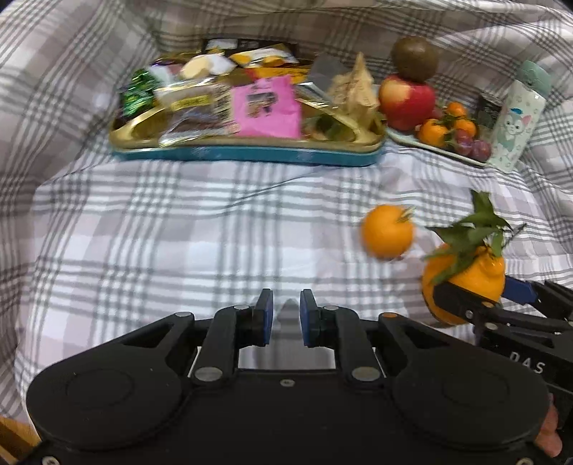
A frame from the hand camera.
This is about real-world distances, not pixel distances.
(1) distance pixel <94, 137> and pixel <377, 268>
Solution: 0.318 m
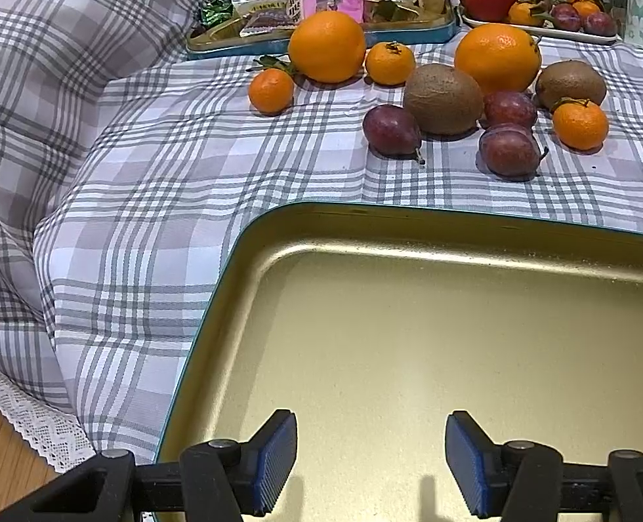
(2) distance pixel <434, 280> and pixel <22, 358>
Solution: 0.396 m
